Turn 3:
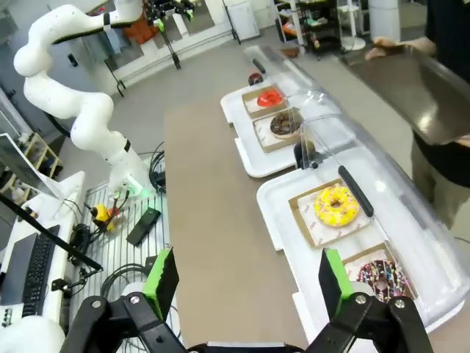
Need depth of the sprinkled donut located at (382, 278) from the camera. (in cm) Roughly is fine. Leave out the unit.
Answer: 40
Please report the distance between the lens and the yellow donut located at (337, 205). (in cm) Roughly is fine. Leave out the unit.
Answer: 55
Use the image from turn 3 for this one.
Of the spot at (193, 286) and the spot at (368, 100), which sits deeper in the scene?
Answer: spot at (368, 100)
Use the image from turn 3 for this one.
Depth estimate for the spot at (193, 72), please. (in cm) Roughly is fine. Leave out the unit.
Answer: 340
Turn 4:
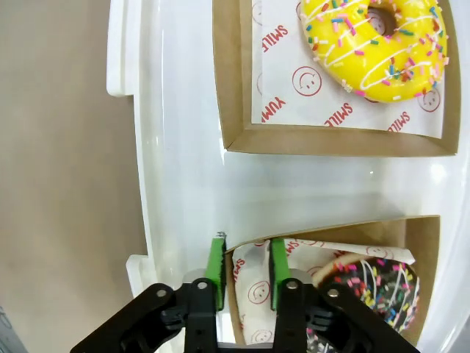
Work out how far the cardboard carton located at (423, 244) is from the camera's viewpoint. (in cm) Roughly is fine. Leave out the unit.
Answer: 16
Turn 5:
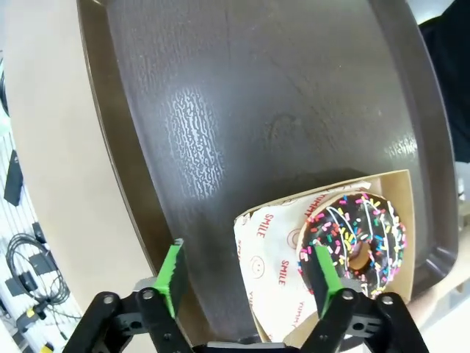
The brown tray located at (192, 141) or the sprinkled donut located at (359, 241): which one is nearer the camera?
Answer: sprinkled donut
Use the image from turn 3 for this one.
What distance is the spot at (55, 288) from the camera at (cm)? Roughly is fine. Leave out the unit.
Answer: 75
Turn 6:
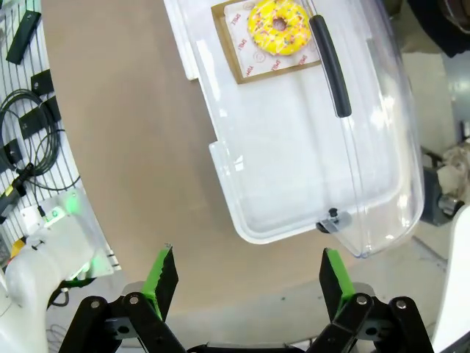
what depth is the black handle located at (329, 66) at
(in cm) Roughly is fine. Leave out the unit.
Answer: 20
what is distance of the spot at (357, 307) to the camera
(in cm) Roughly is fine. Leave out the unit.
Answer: 9
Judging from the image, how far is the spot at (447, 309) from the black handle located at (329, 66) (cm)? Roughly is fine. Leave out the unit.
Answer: 89
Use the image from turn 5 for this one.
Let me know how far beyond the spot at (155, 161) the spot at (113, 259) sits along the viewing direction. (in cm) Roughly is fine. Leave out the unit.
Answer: 24
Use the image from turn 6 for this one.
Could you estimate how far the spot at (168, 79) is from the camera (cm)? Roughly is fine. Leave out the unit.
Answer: 39
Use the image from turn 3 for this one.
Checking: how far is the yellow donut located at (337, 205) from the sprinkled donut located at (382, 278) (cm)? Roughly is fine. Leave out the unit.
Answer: 19
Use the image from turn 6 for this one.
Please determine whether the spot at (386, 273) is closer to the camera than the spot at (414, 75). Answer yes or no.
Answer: no
